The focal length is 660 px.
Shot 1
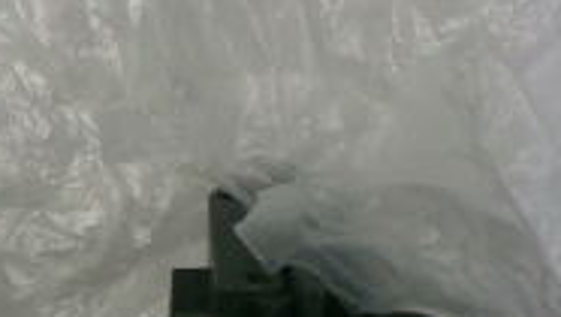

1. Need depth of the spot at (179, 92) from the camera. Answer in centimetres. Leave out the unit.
10.7
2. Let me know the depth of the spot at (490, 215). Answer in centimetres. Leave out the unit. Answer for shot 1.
9.7
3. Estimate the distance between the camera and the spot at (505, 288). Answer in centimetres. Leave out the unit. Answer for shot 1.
9.4
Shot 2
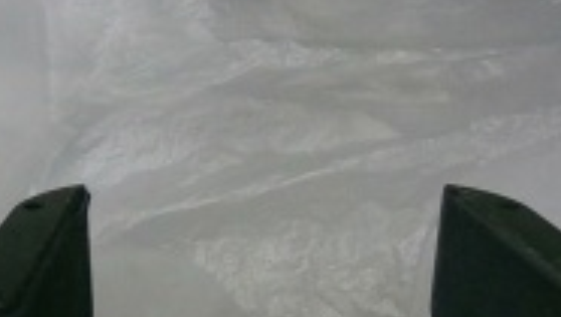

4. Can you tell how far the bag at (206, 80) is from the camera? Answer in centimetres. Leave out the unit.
23.4
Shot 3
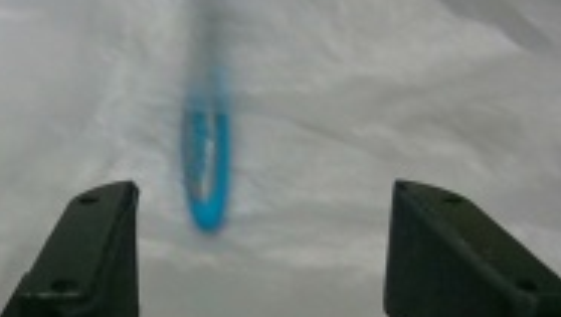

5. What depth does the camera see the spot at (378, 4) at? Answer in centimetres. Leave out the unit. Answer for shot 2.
24.8
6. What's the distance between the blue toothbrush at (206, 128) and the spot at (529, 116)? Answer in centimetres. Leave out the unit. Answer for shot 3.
9.3
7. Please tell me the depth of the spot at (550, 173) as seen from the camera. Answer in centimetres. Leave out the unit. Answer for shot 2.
20.5
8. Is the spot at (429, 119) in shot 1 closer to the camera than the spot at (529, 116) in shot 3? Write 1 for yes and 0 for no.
1
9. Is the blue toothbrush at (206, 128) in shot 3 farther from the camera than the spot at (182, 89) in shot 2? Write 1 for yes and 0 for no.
0
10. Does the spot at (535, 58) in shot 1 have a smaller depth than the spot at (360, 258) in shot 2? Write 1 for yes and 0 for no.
1
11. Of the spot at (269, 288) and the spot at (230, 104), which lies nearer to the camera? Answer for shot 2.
spot at (269, 288)
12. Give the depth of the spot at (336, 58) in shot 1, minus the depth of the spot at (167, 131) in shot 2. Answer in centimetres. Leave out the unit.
-11.1
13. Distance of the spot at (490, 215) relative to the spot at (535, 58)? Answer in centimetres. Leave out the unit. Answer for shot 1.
3.0
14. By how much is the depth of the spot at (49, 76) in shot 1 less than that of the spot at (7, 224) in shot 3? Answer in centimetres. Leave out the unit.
6.3
